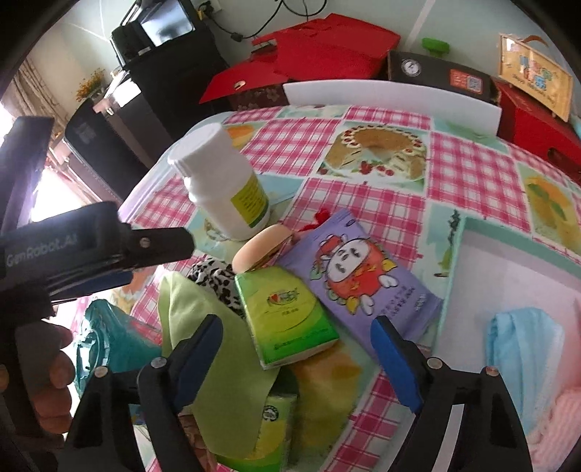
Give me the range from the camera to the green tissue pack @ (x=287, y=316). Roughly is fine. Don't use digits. Thirteen centimetres.
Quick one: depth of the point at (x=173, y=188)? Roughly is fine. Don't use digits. Thirty centimetres.
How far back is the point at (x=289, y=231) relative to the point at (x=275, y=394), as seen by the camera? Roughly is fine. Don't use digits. Four centimetres.
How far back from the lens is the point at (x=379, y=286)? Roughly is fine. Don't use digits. Thirteen centimetres.
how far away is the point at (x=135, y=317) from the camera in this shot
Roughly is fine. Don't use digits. Twenty centimetres.
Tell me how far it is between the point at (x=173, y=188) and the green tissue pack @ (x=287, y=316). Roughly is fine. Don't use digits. Twenty-nine centimetres.
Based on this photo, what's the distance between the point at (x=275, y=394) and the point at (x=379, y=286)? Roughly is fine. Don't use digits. Nine centimetres.
